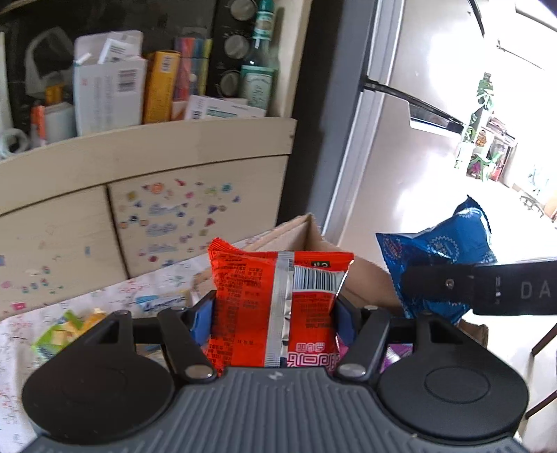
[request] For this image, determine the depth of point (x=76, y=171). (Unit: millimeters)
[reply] Around 211 millimeters.
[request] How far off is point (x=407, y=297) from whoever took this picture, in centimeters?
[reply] Around 13.0 centimeters.
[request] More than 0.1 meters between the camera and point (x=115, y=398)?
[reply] no
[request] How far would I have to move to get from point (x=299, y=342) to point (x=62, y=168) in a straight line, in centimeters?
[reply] About 27.8 centimeters apart.
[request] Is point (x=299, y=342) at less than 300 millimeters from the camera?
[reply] yes
